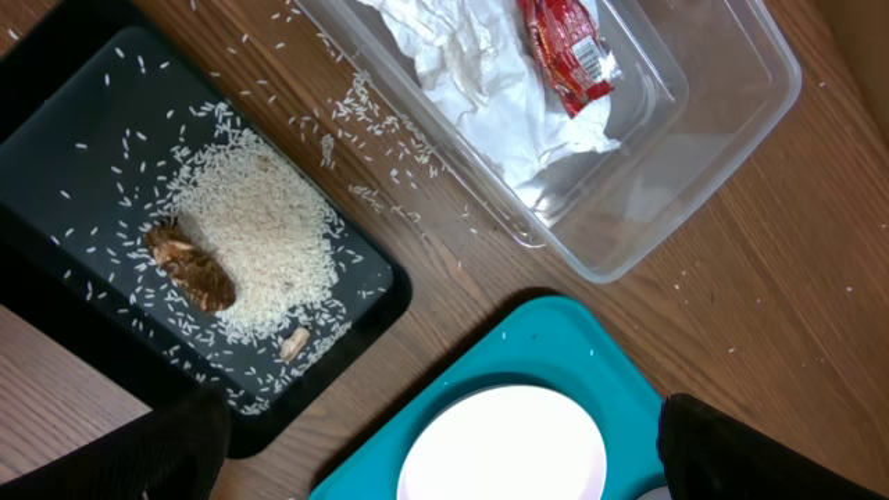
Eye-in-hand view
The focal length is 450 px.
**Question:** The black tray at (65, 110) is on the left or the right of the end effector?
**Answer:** Left.

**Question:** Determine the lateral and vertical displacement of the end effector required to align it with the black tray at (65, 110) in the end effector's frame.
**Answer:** 0.244 m left, then 0.028 m up.

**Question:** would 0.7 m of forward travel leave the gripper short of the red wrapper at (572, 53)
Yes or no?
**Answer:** No.

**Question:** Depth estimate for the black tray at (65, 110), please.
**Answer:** 0.285 m.

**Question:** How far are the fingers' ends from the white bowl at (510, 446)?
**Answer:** 0.335 m.

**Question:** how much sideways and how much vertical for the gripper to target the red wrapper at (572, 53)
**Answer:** 0.090 m right, then 0.058 m up.

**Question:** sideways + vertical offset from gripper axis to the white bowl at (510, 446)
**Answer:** 0.056 m right, then 0.256 m down.

